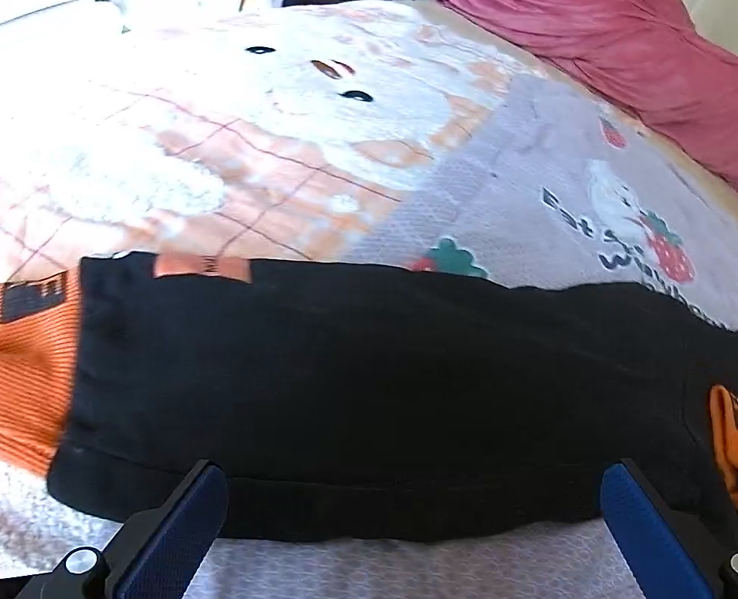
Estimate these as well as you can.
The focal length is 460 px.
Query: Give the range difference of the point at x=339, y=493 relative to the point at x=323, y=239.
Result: About -109 millimetres
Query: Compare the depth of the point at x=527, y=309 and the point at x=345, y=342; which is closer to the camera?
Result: The point at x=345, y=342
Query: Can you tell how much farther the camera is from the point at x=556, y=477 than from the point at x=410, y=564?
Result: About 26 millimetres
